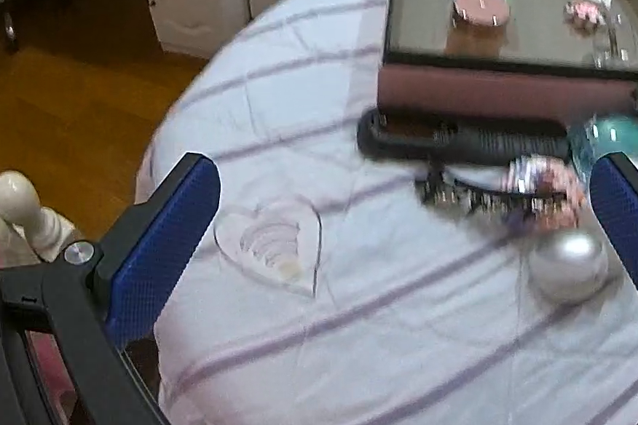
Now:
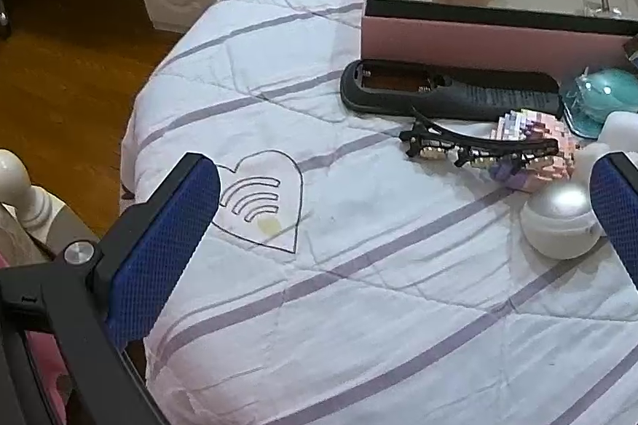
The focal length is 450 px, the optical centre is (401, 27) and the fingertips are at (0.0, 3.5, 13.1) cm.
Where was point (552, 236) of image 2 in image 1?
[559, 280]
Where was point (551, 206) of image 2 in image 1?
[559, 253]
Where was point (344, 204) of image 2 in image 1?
[361, 249]
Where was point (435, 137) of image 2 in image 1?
[448, 184]
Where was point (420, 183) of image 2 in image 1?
[434, 229]
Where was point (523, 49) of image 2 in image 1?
[533, 97]
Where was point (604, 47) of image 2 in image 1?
[612, 95]
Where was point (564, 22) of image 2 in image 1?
[574, 73]
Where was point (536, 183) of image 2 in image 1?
[544, 230]
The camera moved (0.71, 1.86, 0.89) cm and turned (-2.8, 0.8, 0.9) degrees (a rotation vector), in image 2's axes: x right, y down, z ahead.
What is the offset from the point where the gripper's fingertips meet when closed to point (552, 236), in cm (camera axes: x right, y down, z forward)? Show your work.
Same point in image 1: (559, 280)
Lens distortion: too large to triangulate
Depth by eye ≈ 19.7 cm
Right of the camera ≈ 7.5 cm
Down from the camera ≈ 10.4 cm
Offset = (right, down, depth) − fingertips = (7.5, 10.4, 19.7) − (0.0, 3.5, 13.1) = (7.5, 6.9, 6.6) cm
If I closed now, would that point be between the fingertips? no
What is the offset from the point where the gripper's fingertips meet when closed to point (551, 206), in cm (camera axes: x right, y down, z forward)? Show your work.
Same point in image 1: (559, 253)
Lens distortion: too large to triangulate
Depth by eye ≈ 20.6 cm
Right of the camera ≈ 7.6 cm
Down from the camera ≈ 9.1 cm
Offset = (right, down, depth) − fingertips = (7.6, 9.1, 20.6) − (0.0, 3.5, 13.1) = (7.6, 5.6, 7.5) cm
If I closed now, would that point be between the fingertips? no
